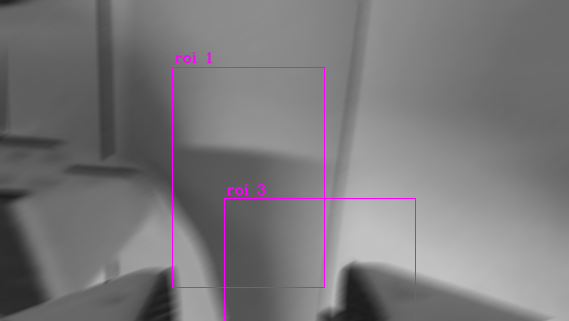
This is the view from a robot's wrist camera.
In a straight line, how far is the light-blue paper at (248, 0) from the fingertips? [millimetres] Measured at the fingertips, my distance to the light-blue paper at (248, 0) is 90 millimetres.
